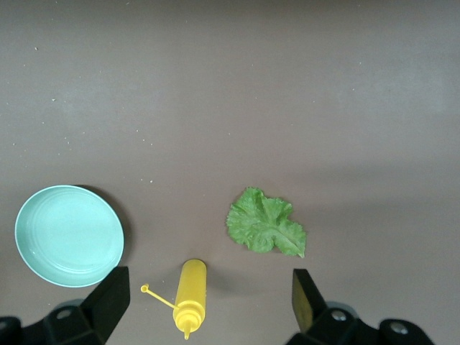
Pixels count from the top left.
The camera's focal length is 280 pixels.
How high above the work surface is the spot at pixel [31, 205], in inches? 0.7
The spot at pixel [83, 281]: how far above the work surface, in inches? 0.8
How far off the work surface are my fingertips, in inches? 14.1
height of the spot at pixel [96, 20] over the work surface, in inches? 0.0
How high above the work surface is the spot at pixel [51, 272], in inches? 0.7
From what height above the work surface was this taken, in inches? 20.1
